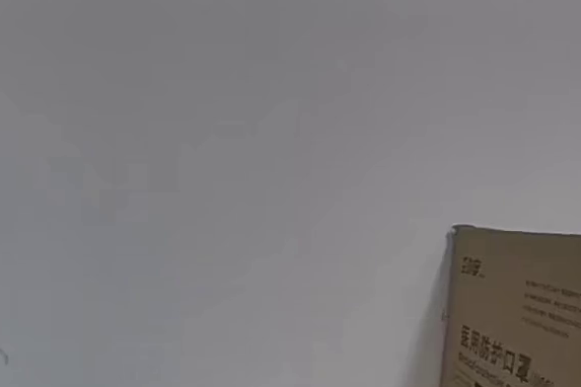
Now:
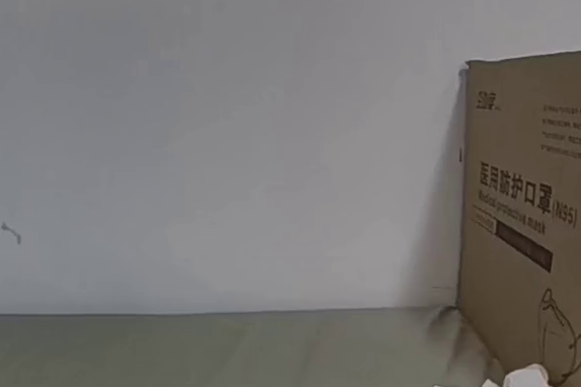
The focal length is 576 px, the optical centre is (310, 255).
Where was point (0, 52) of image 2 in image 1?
[8, 173]
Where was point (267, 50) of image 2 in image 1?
[265, 203]
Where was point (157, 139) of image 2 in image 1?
[153, 279]
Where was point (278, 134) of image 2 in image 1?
[270, 285]
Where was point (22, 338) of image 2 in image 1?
out of view
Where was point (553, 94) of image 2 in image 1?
[536, 271]
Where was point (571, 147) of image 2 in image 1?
[551, 323]
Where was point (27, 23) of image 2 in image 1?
[38, 149]
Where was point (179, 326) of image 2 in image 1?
out of view
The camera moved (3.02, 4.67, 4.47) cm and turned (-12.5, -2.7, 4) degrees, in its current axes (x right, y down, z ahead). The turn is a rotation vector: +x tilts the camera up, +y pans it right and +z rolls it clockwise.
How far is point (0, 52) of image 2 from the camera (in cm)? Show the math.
In image 1: (8, 173)
Lens distortion: too large to triangulate
Depth by eye ≈ 99.3 cm
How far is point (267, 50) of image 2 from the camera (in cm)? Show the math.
In image 1: (265, 203)
Lens distortion: too large to triangulate
Depth by eye ≈ 103.5 cm
